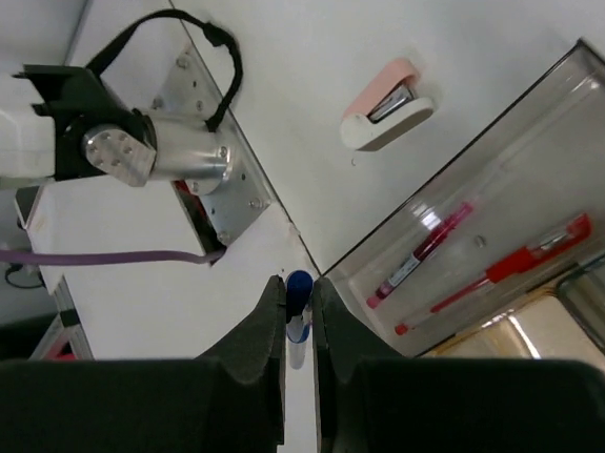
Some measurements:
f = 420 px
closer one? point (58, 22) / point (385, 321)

point (385, 321)

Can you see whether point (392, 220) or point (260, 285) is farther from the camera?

point (260, 285)

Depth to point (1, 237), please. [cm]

103.1

